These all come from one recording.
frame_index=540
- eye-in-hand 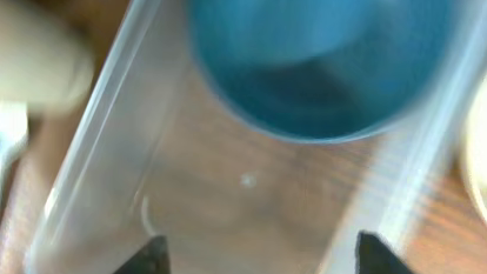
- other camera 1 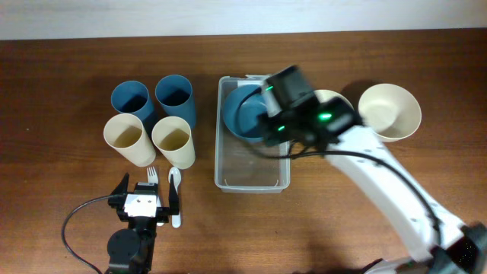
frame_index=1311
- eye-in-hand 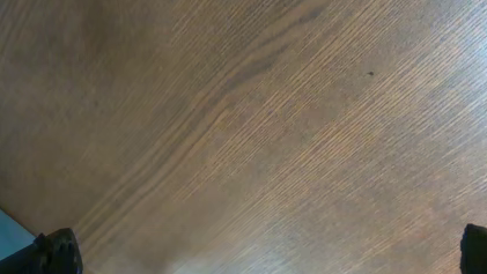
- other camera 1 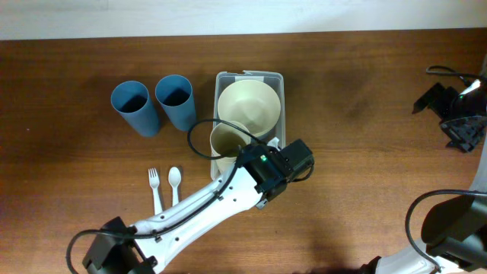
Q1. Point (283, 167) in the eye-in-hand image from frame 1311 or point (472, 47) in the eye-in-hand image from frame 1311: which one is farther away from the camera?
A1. Point (283, 167) in the eye-in-hand image from frame 1311 sits farther back.

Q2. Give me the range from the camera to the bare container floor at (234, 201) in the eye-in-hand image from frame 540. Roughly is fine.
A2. I'd estimate 12 inches.

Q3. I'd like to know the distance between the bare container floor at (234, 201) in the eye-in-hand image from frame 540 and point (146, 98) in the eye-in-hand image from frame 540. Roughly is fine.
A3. Around 4 inches, point to point.

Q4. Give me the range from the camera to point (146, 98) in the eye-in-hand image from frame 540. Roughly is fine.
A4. 13 inches or so.

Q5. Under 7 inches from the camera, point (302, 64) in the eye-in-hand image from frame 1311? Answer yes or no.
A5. no

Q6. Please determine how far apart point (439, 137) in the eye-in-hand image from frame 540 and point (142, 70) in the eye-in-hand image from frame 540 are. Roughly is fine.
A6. I'd say 9 inches.

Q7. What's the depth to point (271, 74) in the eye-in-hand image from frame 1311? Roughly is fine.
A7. It's 11 inches away.

